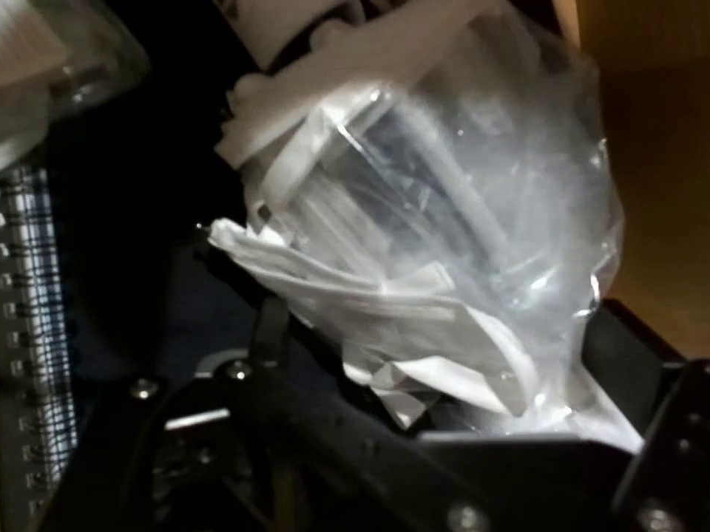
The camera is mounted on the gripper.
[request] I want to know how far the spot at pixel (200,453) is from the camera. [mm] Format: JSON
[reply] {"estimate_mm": 113}
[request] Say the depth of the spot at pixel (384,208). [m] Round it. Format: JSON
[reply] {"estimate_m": 0.15}
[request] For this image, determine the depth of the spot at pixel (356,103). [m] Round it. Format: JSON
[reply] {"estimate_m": 0.14}
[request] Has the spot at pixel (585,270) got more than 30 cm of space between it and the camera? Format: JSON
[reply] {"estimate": false}
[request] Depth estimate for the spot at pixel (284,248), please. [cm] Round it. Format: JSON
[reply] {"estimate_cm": 16}
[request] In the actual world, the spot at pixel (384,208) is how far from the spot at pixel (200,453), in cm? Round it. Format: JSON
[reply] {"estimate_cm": 8}
